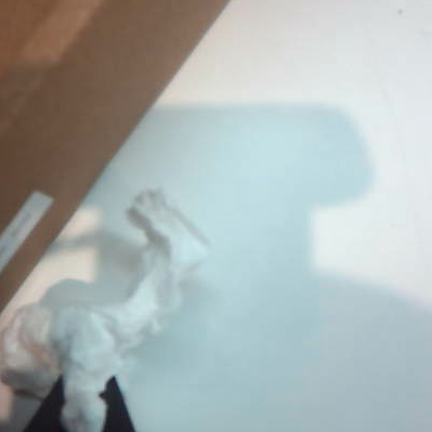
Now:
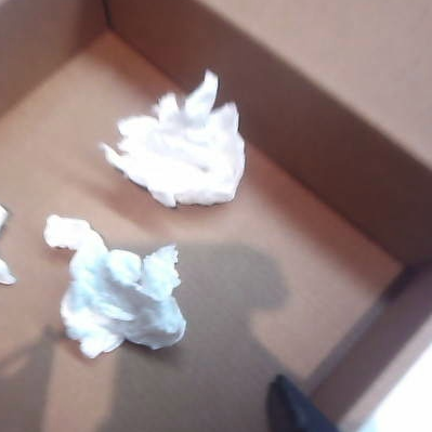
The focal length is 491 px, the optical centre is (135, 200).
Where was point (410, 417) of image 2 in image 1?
[217, 190]
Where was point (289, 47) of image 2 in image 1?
out of view
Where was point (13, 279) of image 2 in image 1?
out of view
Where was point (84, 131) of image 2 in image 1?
out of view
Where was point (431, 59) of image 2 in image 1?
out of view
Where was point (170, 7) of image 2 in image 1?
out of view
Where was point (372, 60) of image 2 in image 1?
out of view
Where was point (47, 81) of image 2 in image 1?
out of view
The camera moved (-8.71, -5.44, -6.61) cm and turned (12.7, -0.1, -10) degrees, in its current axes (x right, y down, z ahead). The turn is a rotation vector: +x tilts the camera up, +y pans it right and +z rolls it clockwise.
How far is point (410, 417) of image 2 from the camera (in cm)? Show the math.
Same point in image 1: (217, 190)
Lens distortion: small
Without the rotation = (217, 190) rotated by (-12.7, 0.1, 10) degrees = (211, 315)
Disparity in x = 211 - 410 = -199 px
Pixels from centre = 211 - 135 = 76 px
Depth = (focal length · move right - pixels from centre · move ahead) / disparity = (491 · (-8.71) - 76 · (-6.61)) / (-199) = (-4276.61 - (-502.36)) / (-199) = -3774.25 / (-199) = 19.0 cm
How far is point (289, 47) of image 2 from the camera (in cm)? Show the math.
Same point in image 1: out of view, so can't triangulate
Depth by eye ≈ 18.2 cm
